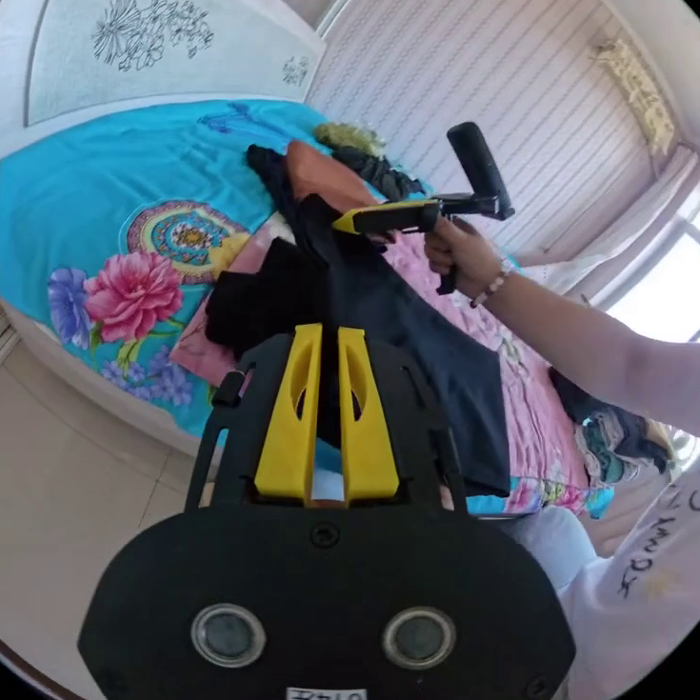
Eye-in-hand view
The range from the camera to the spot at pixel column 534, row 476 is 565 mm.
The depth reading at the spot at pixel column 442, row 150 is 1748 mm.
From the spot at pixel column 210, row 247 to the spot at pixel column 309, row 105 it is 2147 mm.
